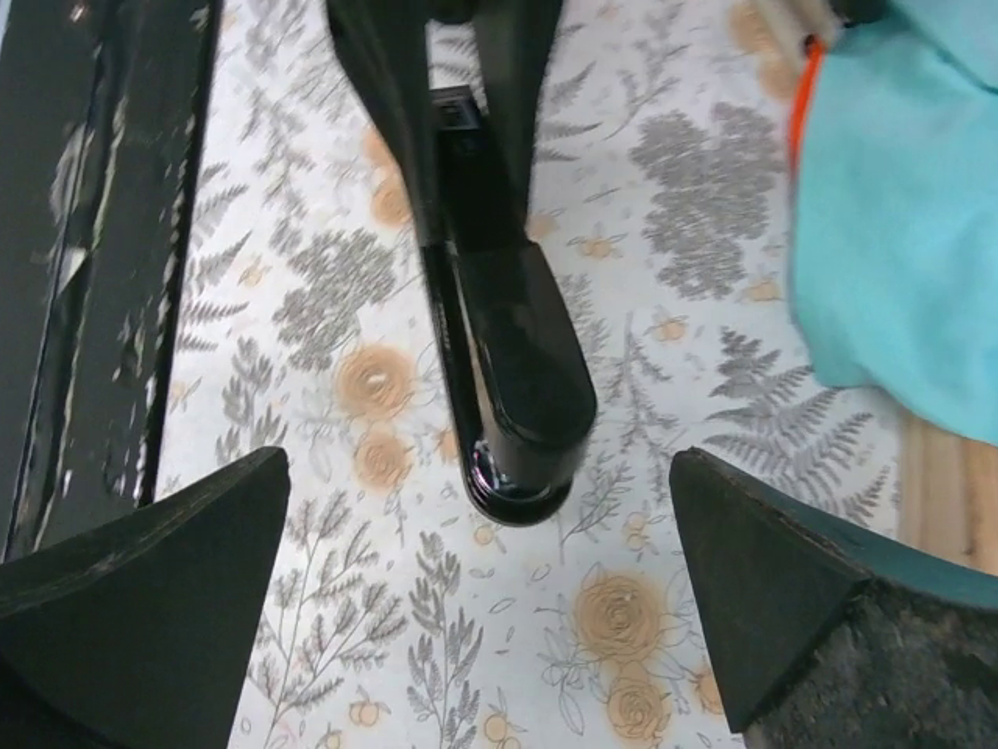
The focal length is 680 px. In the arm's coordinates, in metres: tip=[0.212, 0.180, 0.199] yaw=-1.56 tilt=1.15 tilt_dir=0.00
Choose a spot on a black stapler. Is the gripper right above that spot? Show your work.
Black stapler: at (523, 406)
Where the gripper would land: (473, 526)
Gap right in the picture ≈ 0.011 m
Gap up in the picture ≈ 0.017 m
Picture right, in the arm's axes = (cos(yaw), sin(yaw)) = (cos(-1.56), sin(-1.56)) = (0.011, -1.000)
Picture up, in the arm's axes = (-sin(yaw), cos(yaw)) = (1.000, 0.011)
Move = gap right · picture right + gap up · picture up = 0.011 · (0.011, -1.000) + 0.017 · (1.000, 0.011) = (0.017, -0.011) m
Target = tip + move = (0.212, 0.180) + (0.017, -0.011) = (0.229, 0.169) m
Length of the move = √(0.017² + (-0.011)²) = 0.02025 m
Lined up (within 0.02 m)? 0.02025 ≥ 0.02, so no
